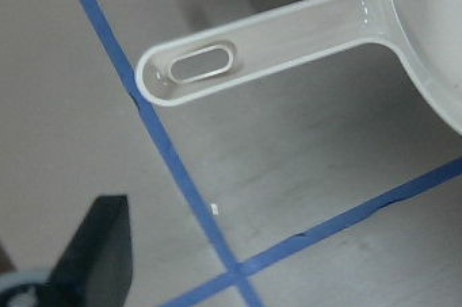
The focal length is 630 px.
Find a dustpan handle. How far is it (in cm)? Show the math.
Pixel: (197, 65)
Edge pixels: (139, 83), (382, 8)
Apparent size = sqrt((382 - 139)^2 + (83 - 8)^2) = 254 px
Actual size ≈ 14.0 cm
Distance from the camera = focal length * actual size / apparent size = 630 * 14.0 / 254 = 34.7 cm
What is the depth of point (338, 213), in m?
0.387
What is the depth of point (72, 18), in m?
0.402
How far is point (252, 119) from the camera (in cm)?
38.8
